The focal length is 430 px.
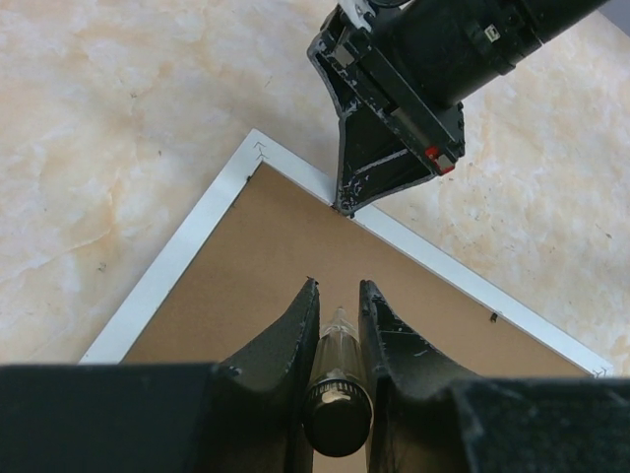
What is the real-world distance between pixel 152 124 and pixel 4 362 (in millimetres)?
173

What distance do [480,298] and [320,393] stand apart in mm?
284

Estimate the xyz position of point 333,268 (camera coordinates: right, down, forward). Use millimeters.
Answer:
(13, 23, 301)

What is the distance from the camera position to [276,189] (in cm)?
30.3

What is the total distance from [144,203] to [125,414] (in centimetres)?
28.1

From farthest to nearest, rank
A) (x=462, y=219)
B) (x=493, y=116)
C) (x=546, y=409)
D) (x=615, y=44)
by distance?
(x=615, y=44)
(x=493, y=116)
(x=462, y=219)
(x=546, y=409)

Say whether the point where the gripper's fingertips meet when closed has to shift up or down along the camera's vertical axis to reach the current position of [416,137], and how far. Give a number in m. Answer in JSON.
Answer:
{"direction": "up", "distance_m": 0.072}

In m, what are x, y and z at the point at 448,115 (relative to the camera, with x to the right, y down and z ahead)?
(0.071, -0.064, 0.223)

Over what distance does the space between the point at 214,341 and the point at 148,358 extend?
0.038m

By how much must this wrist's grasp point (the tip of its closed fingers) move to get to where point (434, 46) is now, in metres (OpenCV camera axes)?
(0.048, -0.110, 0.050)

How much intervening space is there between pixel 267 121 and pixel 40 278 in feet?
0.611

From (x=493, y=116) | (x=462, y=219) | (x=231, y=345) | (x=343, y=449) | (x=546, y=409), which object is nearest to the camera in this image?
(x=546, y=409)

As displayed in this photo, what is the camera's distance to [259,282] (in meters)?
0.286

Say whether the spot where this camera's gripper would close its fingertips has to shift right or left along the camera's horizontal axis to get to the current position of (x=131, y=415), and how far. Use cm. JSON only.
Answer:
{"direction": "left", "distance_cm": 2.4}

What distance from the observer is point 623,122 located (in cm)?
45.7

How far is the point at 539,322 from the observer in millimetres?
350

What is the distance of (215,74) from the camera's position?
1.098 feet

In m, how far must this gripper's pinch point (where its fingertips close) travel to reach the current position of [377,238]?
0.175

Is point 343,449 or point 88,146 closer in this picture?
point 343,449

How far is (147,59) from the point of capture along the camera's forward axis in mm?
323

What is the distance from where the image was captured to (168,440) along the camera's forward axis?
0.119ft

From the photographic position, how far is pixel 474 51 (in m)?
0.192

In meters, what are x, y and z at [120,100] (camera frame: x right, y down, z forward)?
(-0.137, -0.097, 0.309)

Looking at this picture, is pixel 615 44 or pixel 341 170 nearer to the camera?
pixel 341 170

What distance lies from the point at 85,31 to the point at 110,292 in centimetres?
19.2

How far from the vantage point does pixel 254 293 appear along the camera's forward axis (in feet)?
0.930

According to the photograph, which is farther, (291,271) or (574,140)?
(574,140)
